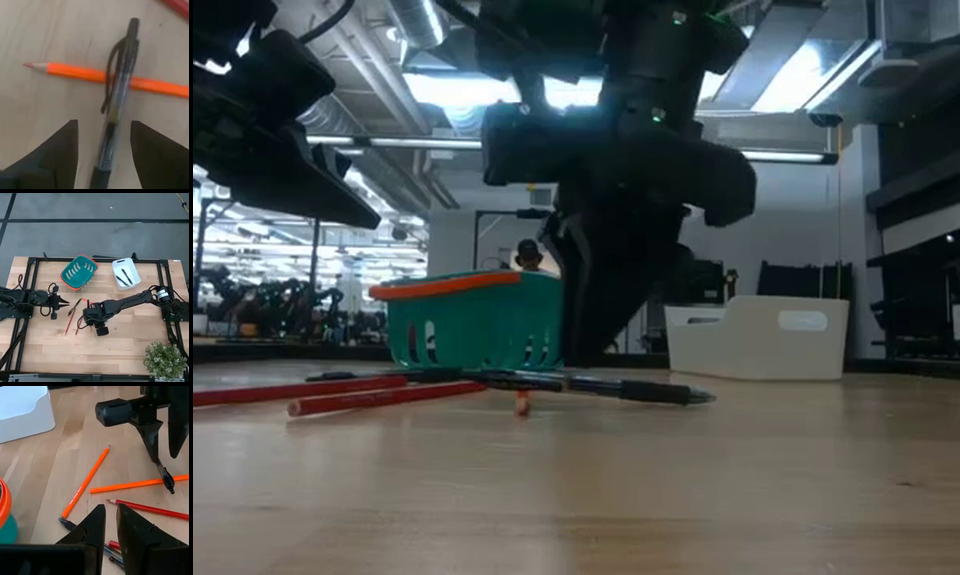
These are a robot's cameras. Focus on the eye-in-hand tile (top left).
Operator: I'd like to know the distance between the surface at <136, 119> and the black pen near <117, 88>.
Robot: Around 2.4 centimeters
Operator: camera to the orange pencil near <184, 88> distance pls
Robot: Around 12.9 centimeters
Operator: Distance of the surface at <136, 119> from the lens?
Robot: Around 13.1 centimeters
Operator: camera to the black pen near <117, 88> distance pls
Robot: Around 12.6 centimeters
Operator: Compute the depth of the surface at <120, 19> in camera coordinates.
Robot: Around 12.6 centimeters
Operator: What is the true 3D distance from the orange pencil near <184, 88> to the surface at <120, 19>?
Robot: Around 5.8 centimeters
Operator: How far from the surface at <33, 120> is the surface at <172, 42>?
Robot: Around 9.9 centimeters
